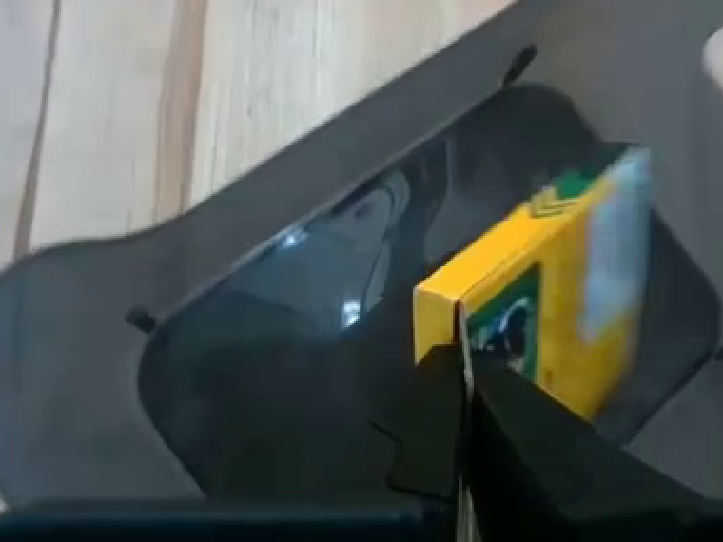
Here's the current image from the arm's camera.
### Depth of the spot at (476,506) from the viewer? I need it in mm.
Approx. 90 mm.

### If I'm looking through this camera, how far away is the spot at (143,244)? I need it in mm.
Approx. 212 mm.

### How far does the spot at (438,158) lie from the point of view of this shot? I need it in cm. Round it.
Approx. 24 cm.

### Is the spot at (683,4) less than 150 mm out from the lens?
No.

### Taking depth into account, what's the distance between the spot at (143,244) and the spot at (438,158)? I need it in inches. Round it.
Approx. 4 in.

